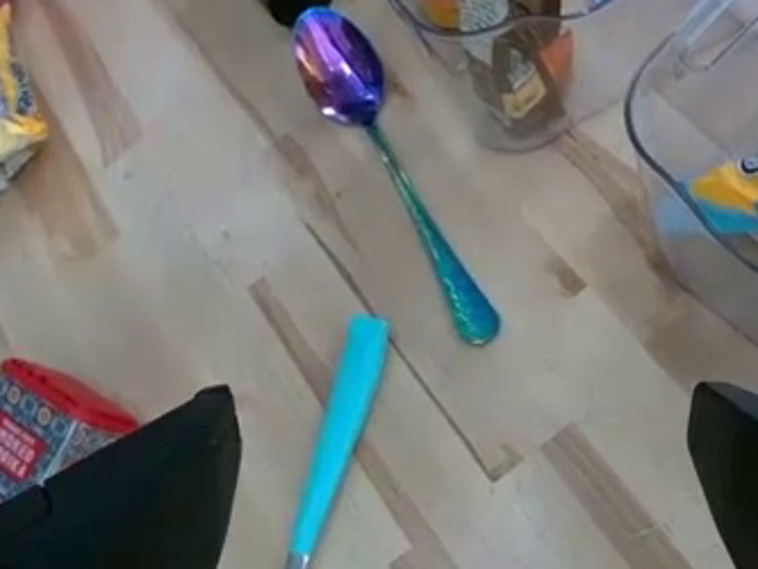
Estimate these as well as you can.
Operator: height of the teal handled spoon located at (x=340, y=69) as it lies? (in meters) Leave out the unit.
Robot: 0.033
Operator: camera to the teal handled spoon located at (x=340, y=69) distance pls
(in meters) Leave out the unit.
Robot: 0.383
